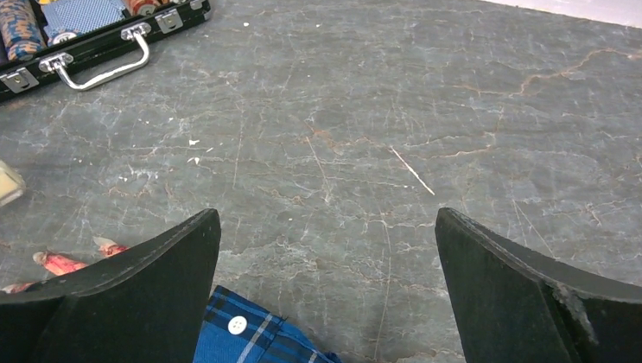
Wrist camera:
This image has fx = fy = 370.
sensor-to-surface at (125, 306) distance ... 85mm
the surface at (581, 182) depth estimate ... 354mm
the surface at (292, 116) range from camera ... 415mm
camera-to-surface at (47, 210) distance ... 368mm
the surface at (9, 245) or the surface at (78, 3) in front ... the surface at (9, 245)
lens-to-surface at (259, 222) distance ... 349mm
